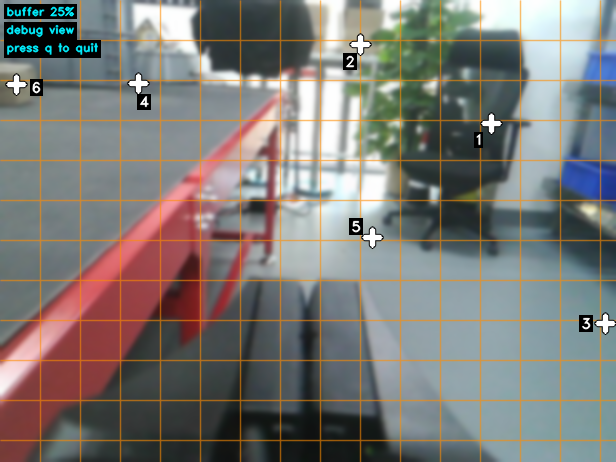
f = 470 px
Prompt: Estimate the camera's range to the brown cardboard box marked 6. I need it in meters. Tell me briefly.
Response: From the viewpoint of this photo, the brown cardboard box marked 6 is 1.11 m away.

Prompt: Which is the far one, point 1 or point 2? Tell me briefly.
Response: Comparing point 2 and point 1, the more distant object is point 2.

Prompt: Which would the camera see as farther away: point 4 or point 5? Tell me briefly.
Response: Measured from the camera, the farther of point 4 and point 5 is point 5.

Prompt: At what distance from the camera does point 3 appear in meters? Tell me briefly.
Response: The distance from the camera to point 3 is 2.00 m.

